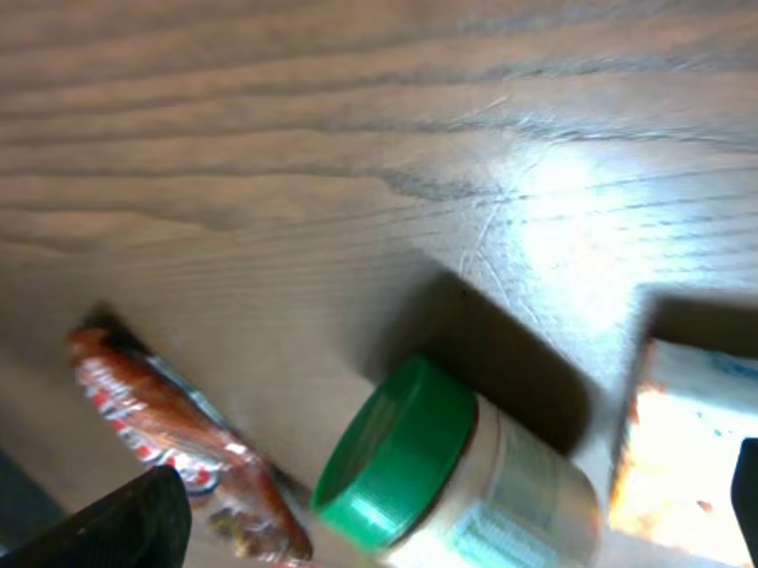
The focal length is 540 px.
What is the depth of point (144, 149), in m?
0.191
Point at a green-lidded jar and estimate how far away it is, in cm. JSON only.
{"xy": [446, 491], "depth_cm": 16.3}
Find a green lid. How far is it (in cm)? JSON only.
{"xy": [388, 470], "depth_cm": 16.1}
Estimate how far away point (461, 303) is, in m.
0.192
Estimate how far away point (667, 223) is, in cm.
15.3
